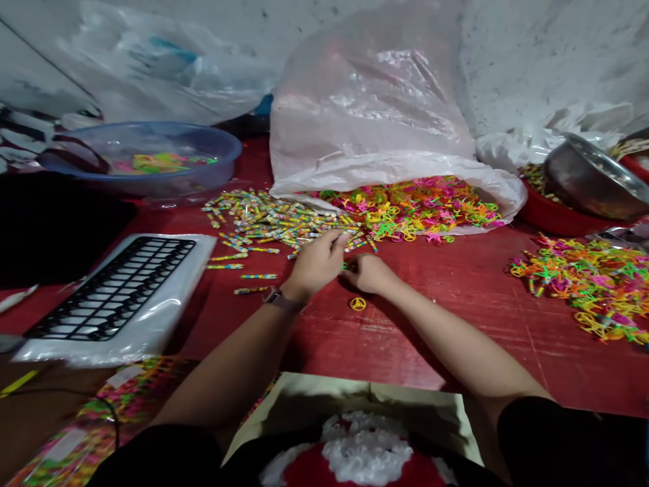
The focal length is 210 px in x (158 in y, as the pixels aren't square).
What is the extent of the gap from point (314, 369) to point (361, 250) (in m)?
0.294

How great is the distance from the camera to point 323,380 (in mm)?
402

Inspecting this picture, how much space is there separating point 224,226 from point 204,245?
0.298 ft

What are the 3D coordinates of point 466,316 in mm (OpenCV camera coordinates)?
(275, 190, 361)

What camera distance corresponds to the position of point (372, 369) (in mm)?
320

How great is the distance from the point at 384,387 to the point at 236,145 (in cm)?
84.9

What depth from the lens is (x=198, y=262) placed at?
18.76 inches

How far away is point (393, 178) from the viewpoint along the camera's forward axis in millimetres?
379

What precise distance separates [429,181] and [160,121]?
76.7 cm

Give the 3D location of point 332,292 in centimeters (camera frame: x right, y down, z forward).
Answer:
(2.0, 12.6, 42.1)

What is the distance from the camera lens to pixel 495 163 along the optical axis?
0.694 m

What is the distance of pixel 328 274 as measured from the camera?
0.320 metres

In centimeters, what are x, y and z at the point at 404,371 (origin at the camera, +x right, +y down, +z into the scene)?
(12.6, 26.6, 31.3)

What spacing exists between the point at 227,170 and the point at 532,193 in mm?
836

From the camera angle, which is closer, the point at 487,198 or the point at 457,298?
the point at 457,298

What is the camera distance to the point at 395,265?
17.85 inches

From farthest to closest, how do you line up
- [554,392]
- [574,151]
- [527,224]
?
[527,224]
[574,151]
[554,392]

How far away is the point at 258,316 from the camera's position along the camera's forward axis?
30.8cm

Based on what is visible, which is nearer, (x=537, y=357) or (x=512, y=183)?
(x=537, y=357)

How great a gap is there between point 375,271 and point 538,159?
2.619 feet

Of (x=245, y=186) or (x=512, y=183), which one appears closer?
(x=512, y=183)

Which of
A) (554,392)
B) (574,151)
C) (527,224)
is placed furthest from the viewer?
(527,224)

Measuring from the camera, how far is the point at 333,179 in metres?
0.440
